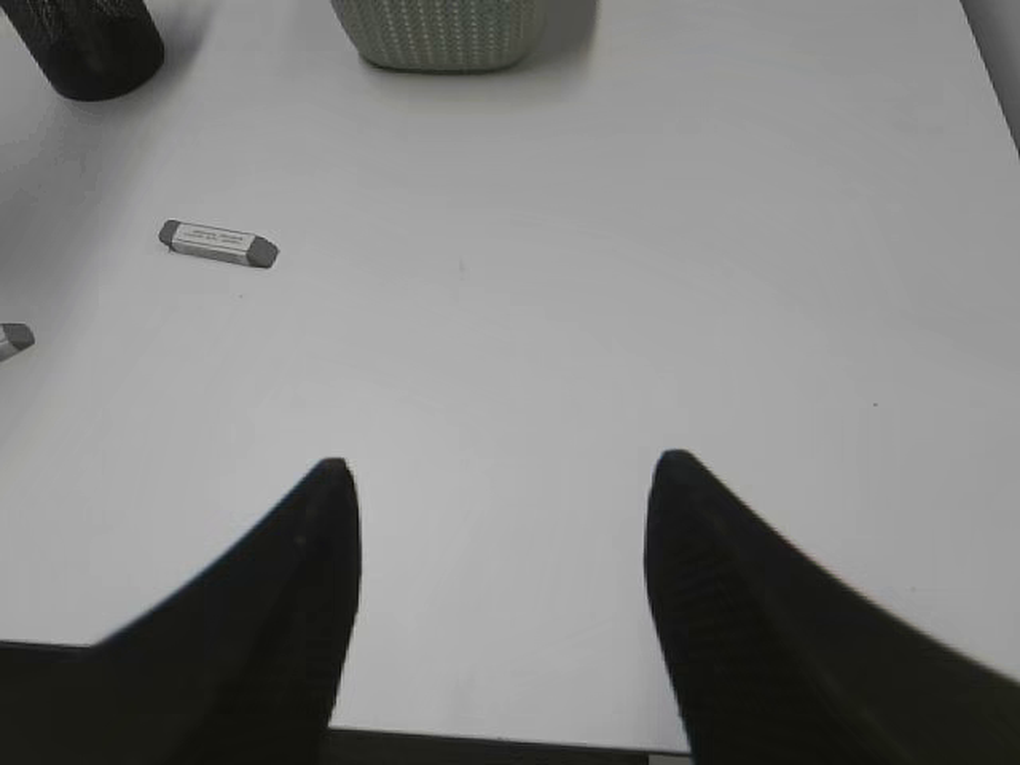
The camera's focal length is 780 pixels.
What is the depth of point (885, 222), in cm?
44.3
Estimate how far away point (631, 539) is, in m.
0.355
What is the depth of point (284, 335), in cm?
41.9
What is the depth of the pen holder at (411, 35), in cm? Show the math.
Actual size ≈ 12.3 cm
Opposite edges: (348, 36), (539, 36)
Size in pixels = 539 - 348 = 191 px
Depth = focal length * actual size / size in pixels = 780 * 12.3 / 191 = 50.2 cm
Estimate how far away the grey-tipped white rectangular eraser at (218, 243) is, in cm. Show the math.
Actual size ≈ 6.7 cm
Opposite edges: (160, 232), (276, 255)
Size in pixels = sqrt((276 - 160)^2 + (255 - 232)^2) = 118 px
Depth = focal length * actual size / size in pixels = 780 * 6.7 / 118 = 44.3 cm
